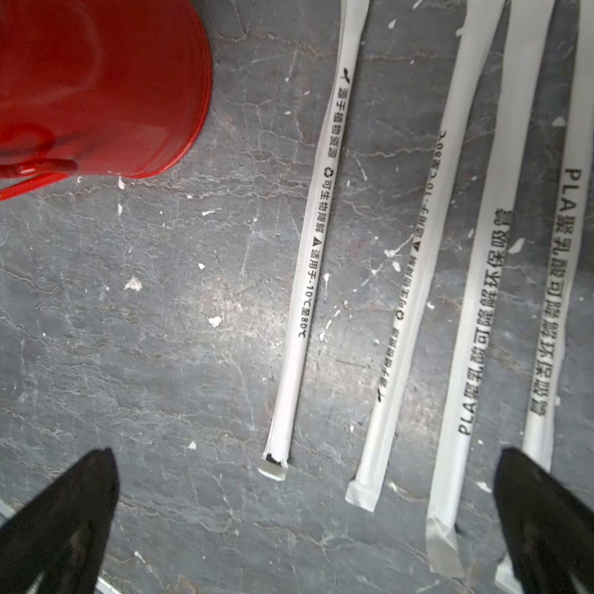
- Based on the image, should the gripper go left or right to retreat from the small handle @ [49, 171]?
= right
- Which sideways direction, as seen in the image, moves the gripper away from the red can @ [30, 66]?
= right
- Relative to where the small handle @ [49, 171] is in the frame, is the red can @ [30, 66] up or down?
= up
